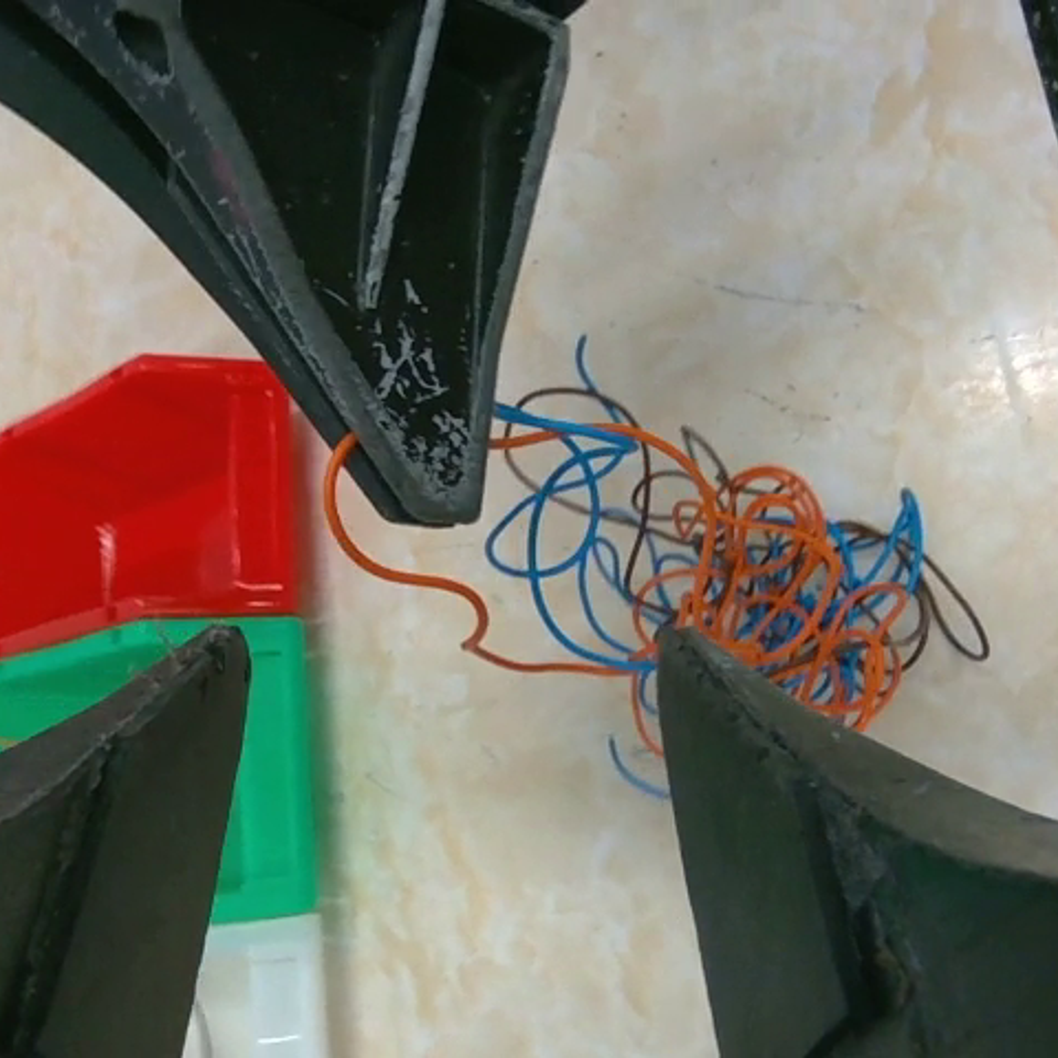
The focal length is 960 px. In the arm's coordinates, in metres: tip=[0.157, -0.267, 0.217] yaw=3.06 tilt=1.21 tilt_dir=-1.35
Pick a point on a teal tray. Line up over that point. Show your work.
Teal tray: pixel (34, 688)
Going straight down, the gripper lands at: (837, 709)
Gap right in the image ≈ -0.348 m
Gap up in the image ≈ 0.016 m
Image right, in the arm's axes = (cos(yaw), sin(yaw)) = (cos(3.06), sin(3.06)) = (-0.997, 0.082)
Image up, in the arm's axes = (-sin(yaw), cos(yaw)) = (-0.082, -0.997)
Move = gap right · image right + gap up · image up = -0.348 · (-0.997, 0.082) + 0.016 · (-0.082, -0.997) = (0.346, -0.044) m
Goal = tip + move = (0.157, -0.267) + (0.346, -0.044) = (0.503, -0.311) m
Length of the move = √(0.346² + (-0.044)²) = 0.349 m
Lined up already (within 0.02 m)? 0.349 ≥ 0.02, so no
